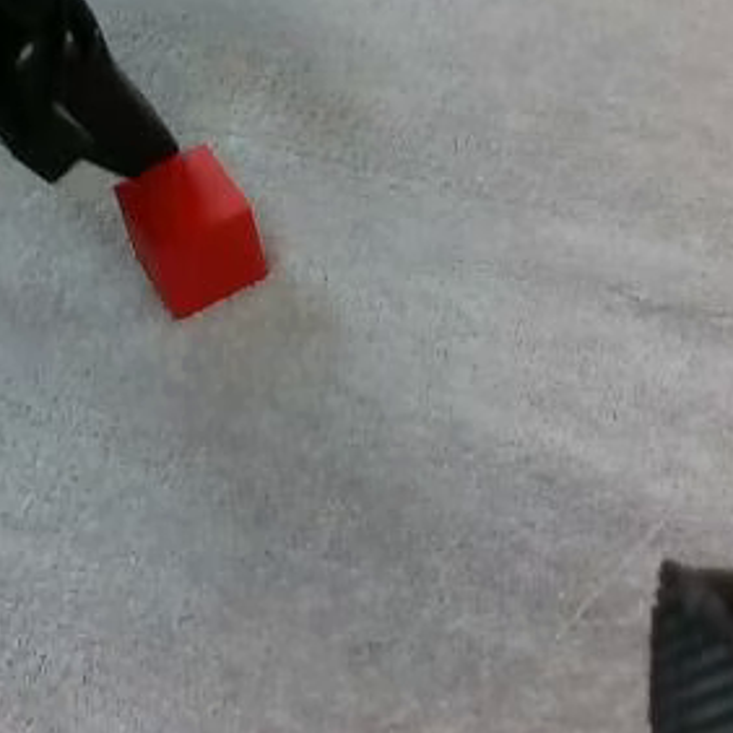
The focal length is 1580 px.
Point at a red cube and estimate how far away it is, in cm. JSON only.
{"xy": [188, 219], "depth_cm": 55.8}
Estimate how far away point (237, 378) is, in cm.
55.6
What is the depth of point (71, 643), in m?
0.500
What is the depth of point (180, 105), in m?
0.659
